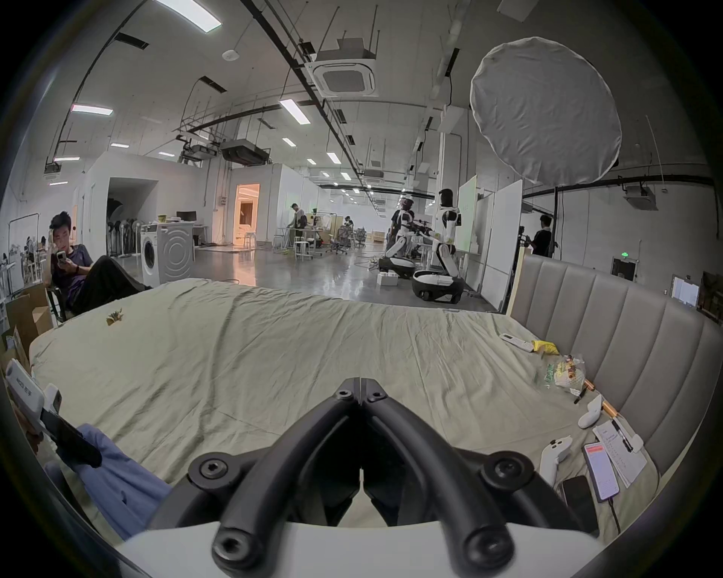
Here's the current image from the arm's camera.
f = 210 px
Point <458, 160> lies at roughly 16.3 feet from the camera.
In this image, the depth of point <325, 129> is roughly 18.3 feet.
The distance between the camera and point <499, 192> comes out to 8.6 feet.
In camera coordinates, point <306, 357> has a depth of 1.8 feet.
The scene depth at point <488, 343> is 2.2 feet.
